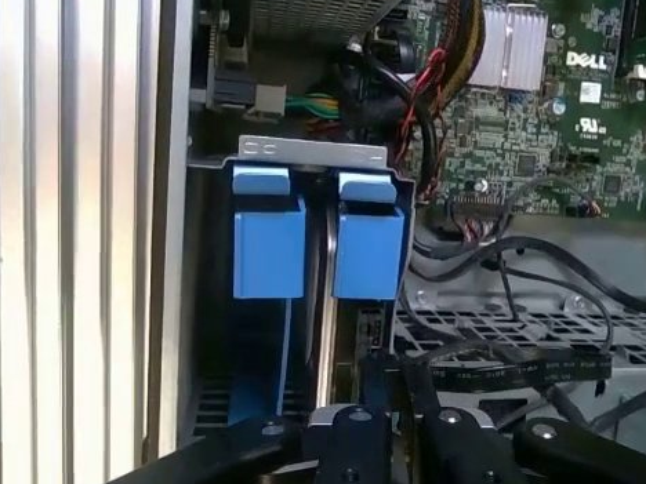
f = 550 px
Of the two, the spot at 610,319 and the spot at 269,15, which is closest to the camera? -> That would be the spot at 269,15.
Which of these is closer to the viewer: the spot at 178,84 or the spot at 62,457? -> the spot at 178,84
Tell me the distance from the viewpoint to the spot at 632,429. Give it in inches. -> That's 9.7in.
Please report the distance between the lens and the spot at 387,54. Give it in inches. -> Maybe 10.7in.
So is the spot at 22,268 further from the camera than 30in, would you say? -> no
Distance between the spot at 269,15 and the spot at 178,84 please
Give it in inches. -> I'd say 3.7in.
Determine the distance from the spot at 610,319 to the spot at 387,54. Give it in inches. -> The distance is about 7.7in.
